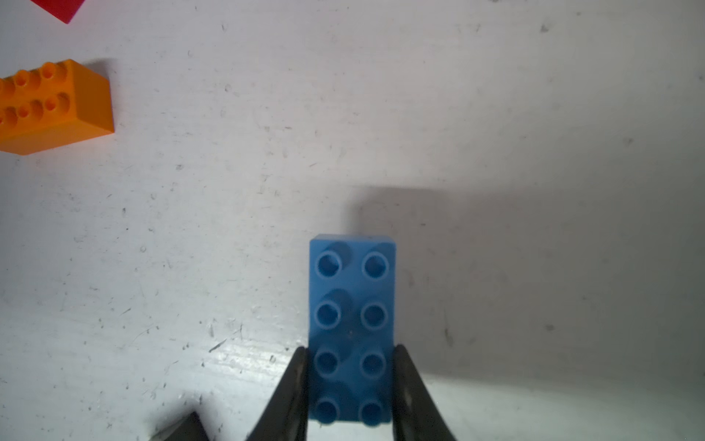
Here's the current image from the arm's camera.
* **distance from camera to the spot at column 290, row 260:** 5.2 in
* **deeper of the spot at column 329, row 293 and the spot at column 260, row 34:** the spot at column 260, row 34
* **depth of the spot at column 597, row 102:** 4.7 in
* **the spot at column 587, row 34 depth estimate:** 4.8 in
* **3D distance between the spot at column 587, row 34 and the spot at column 597, row 102:** 1.3 in
* **distance camera to the spot at column 515, row 323:** 4.7 in
* **viewer distance to the spot at column 217, row 145:** 5.4 in
